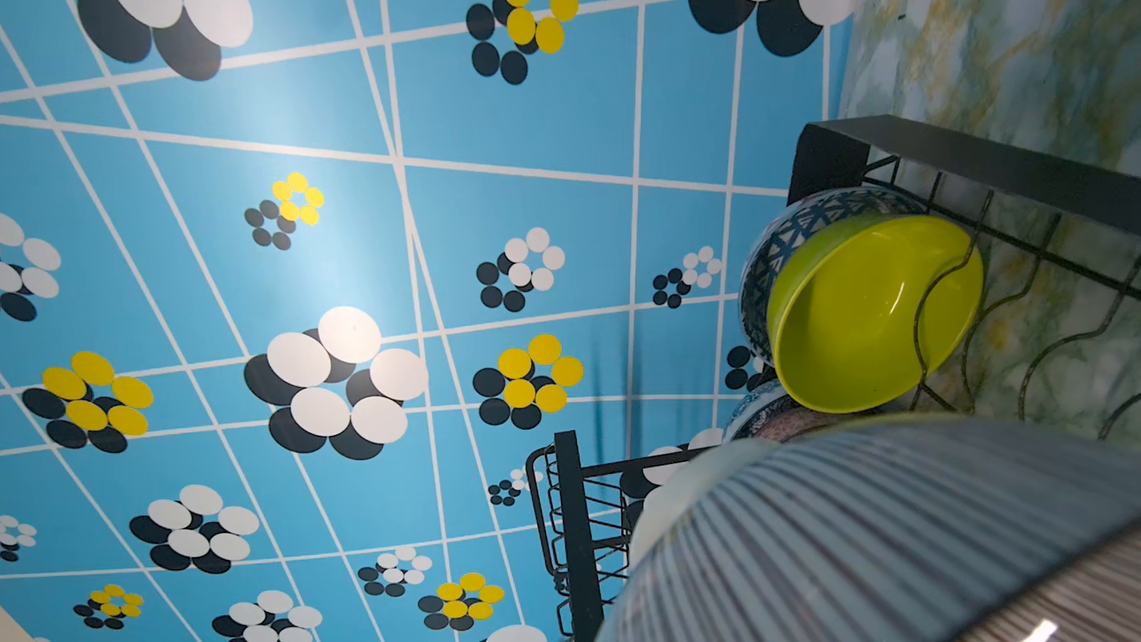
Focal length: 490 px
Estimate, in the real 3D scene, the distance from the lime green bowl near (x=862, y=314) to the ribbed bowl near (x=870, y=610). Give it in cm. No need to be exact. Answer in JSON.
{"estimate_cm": 31}
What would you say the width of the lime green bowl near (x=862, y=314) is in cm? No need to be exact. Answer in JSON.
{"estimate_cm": 11}
